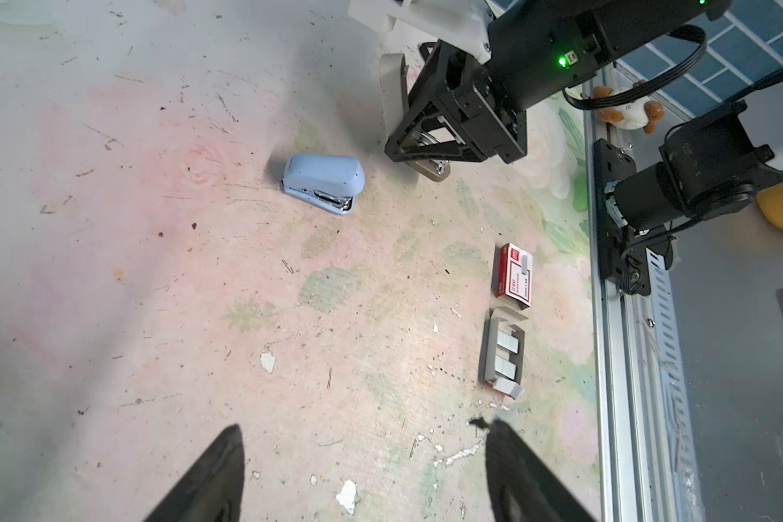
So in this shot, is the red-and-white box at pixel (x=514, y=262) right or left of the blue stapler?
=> right
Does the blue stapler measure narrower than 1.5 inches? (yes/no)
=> no
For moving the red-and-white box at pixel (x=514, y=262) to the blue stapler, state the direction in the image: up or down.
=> up
